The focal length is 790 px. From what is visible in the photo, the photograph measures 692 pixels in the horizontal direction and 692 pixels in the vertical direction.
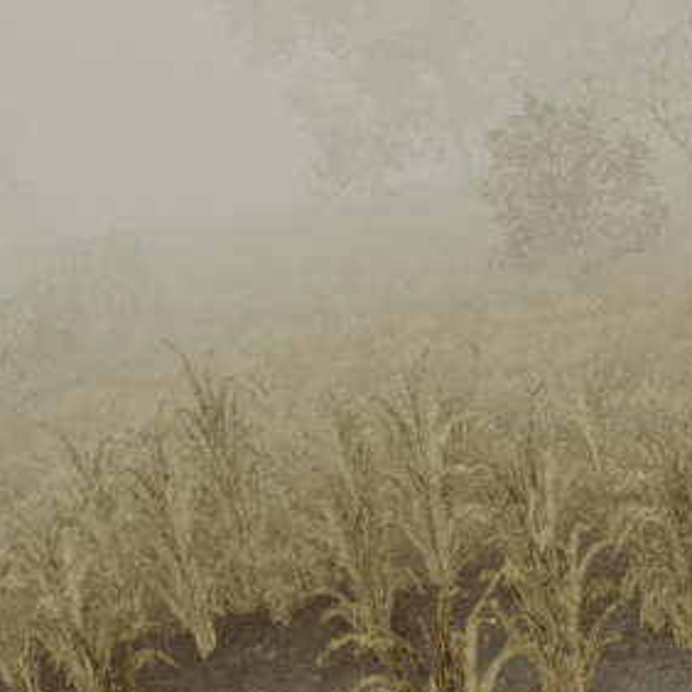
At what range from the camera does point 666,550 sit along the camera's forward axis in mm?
4528

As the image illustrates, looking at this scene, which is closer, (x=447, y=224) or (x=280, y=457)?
(x=280, y=457)

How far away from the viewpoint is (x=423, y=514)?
5.73 meters

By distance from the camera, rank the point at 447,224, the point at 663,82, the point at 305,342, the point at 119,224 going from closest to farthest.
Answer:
the point at 663,82, the point at 305,342, the point at 447,224, the point at 119,224

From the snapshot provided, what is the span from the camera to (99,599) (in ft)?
19.7

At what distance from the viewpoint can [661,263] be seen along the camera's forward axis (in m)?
11.9

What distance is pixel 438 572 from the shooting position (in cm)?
587

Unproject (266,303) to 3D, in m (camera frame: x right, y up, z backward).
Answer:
(-1.51, 0.83, -15.07)

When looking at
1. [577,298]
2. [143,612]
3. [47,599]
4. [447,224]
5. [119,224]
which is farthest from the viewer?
[119,224]

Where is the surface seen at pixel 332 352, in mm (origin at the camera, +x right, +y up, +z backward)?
(-177, -83, -11202)

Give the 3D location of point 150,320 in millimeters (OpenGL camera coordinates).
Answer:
(-3766, 507, -15375)

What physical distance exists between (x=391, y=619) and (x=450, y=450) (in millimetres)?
1332

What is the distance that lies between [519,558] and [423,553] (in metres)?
1.65

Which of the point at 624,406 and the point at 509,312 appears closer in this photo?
the point at 624,406

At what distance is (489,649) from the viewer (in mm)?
5110

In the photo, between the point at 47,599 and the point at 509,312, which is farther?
the point at 509,312

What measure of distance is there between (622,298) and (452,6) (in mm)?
14075

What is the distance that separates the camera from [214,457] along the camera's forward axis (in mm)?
6133

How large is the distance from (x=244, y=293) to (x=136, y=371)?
5.27 meters

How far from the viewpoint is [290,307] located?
15.3 metres
